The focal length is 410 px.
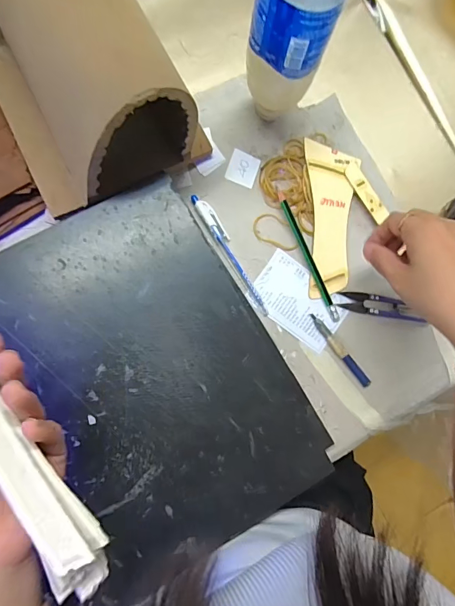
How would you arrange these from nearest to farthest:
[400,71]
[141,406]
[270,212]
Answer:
[141,406] < [270,212] < [400,71]

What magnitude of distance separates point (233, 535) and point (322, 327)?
0.668 ft

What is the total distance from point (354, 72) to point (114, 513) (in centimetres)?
50.2

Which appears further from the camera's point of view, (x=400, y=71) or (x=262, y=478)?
(x=400, y=71)

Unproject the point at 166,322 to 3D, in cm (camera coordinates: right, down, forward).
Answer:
(-5.2, 1.7, 35.0)

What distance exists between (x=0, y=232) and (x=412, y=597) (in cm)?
41.2

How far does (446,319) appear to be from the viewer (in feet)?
0.940

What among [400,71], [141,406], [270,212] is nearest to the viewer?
[141,406]

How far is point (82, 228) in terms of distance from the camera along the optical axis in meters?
0.353

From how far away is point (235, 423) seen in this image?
1.139 feet

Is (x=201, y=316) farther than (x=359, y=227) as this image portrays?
No

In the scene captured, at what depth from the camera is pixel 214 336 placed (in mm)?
355

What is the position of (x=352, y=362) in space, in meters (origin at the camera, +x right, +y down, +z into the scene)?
(0.125, 0.059, 0.406)

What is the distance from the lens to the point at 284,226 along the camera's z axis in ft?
1.376

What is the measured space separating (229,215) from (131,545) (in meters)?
0.306

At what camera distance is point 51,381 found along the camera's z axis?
33.7 cm

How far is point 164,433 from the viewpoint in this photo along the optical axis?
0.341m

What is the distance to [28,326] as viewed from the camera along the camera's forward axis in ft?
1.112

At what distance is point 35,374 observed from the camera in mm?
335

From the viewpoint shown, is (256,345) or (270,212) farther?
(270,212)

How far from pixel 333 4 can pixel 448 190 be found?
249 mm

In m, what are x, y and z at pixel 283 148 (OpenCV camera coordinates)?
(0.058, -0.162, 0.429)

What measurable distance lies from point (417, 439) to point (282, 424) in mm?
323
